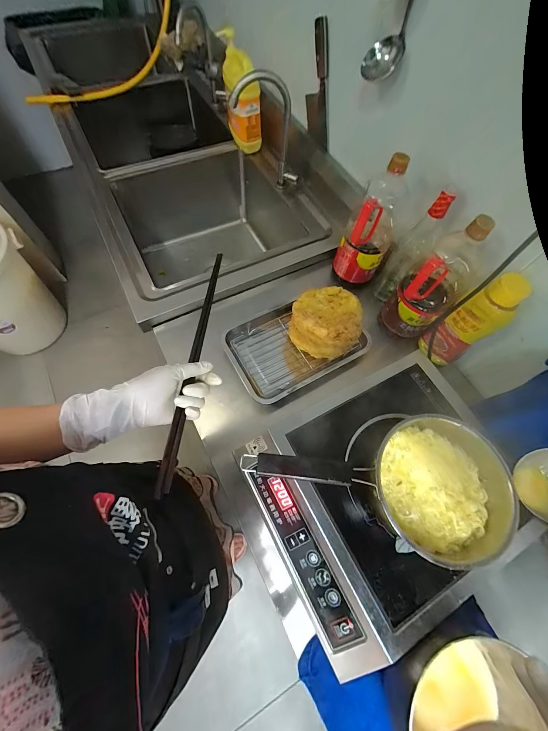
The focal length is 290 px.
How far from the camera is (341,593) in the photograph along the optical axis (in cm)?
41.4

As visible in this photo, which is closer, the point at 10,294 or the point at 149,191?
the point at 149,191

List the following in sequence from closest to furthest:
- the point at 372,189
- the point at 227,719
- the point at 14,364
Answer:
the point at 372,189 < the point at 227,719 < the point at 14,364

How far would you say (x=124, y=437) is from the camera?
49.9 cm

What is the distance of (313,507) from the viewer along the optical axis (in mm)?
461

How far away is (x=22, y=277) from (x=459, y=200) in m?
1.593

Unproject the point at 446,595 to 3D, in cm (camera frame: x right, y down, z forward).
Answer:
(24.7, 32.9, 41.1)

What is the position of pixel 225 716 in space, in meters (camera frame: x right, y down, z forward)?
(-0.164, 1.193, 0.973)

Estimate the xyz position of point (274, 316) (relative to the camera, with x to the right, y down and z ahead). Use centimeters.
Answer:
(0.1, -11.8, 68.7)

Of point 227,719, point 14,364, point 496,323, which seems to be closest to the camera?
point 496,323

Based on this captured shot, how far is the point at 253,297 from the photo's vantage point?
0.786m

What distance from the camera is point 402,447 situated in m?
0.423

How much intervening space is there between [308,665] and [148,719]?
24.0 centimetres

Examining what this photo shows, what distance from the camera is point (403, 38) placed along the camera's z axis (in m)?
0.505

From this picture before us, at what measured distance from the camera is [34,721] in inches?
5.77

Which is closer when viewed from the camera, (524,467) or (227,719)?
(524,467)

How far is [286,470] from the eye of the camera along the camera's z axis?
374 mm

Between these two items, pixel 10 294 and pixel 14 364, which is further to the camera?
pixel 14 364

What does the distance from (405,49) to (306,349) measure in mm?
557

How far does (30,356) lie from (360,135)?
185.8 centimetres

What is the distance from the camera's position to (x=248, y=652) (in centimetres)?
104.8

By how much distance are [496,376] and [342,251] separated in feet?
1.422

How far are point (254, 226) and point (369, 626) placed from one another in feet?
4.256
